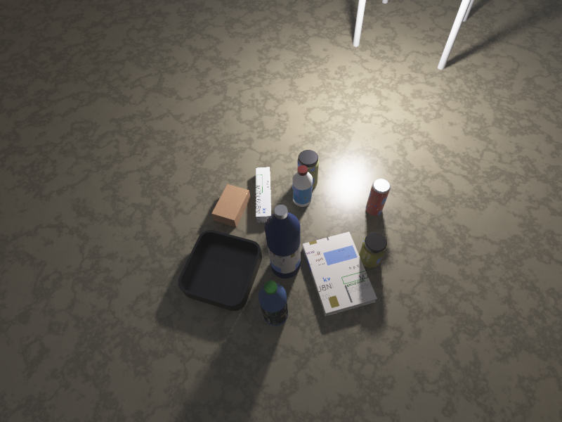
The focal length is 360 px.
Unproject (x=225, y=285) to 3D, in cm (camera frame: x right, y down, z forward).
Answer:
(-16.1, 21.6, 105.9)

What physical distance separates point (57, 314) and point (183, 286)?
36.9 centimetres

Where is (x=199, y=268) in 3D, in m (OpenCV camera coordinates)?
(-0.244, 0.172, 1.091)

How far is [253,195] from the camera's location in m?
1.224

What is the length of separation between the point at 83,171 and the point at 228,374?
2.928 feet

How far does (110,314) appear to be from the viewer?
3.388ft

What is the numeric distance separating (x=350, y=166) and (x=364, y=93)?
38.2cm

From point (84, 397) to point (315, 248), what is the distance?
718mm

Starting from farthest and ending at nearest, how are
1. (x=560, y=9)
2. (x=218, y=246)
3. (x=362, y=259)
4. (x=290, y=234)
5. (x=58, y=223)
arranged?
(x=560, y=9), (x=58, y=223), (x=218, y=246), (x=362, y=259), (x=290, y=234)

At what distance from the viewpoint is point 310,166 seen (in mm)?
1120

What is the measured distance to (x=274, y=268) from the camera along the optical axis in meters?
1.030

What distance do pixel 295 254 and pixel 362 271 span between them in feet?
0.720

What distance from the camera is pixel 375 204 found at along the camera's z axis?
1103 millimetres

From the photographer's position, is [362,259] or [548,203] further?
[548,203]

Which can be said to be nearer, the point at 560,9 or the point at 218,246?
the point at 218,246

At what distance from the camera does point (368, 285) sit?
1.011m

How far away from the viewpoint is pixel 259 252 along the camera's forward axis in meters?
1.060

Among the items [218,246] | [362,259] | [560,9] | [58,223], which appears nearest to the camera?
[362,259]

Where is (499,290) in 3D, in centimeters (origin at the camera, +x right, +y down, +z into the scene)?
(61.4, 22.2, 101.9)

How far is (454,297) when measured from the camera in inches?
39.88

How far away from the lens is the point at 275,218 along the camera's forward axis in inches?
32.99

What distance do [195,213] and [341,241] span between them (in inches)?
18.97

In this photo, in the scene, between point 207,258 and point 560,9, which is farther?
point 560,9
